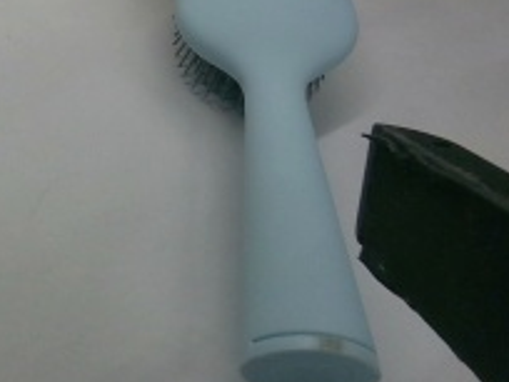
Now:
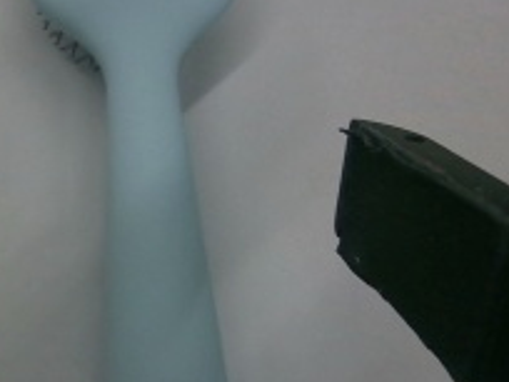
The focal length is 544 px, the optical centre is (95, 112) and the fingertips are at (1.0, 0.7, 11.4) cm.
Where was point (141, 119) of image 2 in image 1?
[280, 117]
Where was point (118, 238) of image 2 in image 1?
[255, 212]
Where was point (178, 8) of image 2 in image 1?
[309, 49]
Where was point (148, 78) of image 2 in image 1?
[285, 91]
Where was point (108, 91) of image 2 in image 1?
[245, 101]
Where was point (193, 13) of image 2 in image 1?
[317, 54]
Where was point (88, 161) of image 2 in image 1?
[218, 172]
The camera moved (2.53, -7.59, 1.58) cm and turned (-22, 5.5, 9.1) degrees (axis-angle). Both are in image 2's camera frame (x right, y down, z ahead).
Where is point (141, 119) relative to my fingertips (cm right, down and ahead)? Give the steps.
Match in image 1: (280, 117)
Lens distortion: small
With the camera's turn undone = (280, 117) rotated by (22, -5.5, -9.1) degrees = (217, -126)
Parallax in y = -126 - 119 = -245 px
Pixels from centre = -126 - 112 = -238 px
Depth = (focal length * move down - pixels from centre * move ahead) / parallax = (544 * (-7.59) - (-238) * 1.58) / (-245) = (-4128.96 - (-376.04)) / (-245) = -3752.92 / (-245) = 15.3 cm
Right of the camera = (x - centre x) * depth / focal length = (141 - 95) * 15.3 / 544 = 1.3 cm
Down from the camera = (y - centre y) * depth / focal length = (119 - 112) * 15.3 / 544 = 0.2 cm
From the fingertips = (right, down, depth) - fingertips = (1.3, 0.2, 15.3) - (1.0, 0.7, 11.4) = (0.3, -0.5, 3.9) cm
Between the fingers? no
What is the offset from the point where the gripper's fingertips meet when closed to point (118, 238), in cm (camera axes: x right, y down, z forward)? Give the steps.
Match in image 1: (255, 212)
Lens distortion: small
With the camera's turn undone = (255, 212) rotated by (22, -5.5, -9.1) degrees = (198, -21)
Parallax in y = -21 - 238 = -259 px
Pixels from centre = -21 - 112 = -133 px
Depth = (focal length * move down - pixels from centre * move ahead) / parallax = (544 * (-7.59) - (-133) * 1.58) / (-259) = (-4128.96 - (-210.14)) / (-259) = -3918.82 / (-259) = 15.1 cm
Right of the camera = (x - centre x) * depth / focal length = (118 - 95) * 15.1 / 544 = 0.6 cm
Down from the camera = (y - centre y) * depth / focal length = (238 - 112) * 15.1 / 544 = 3.5 cm
From the fingertips = (right, down, depth) - fingertips = (0.6, 3.5, 15.1) - (1.0, 0.7, 11.4) = (-0.4, 2.8, 3.7) cm
Between the fingers? no
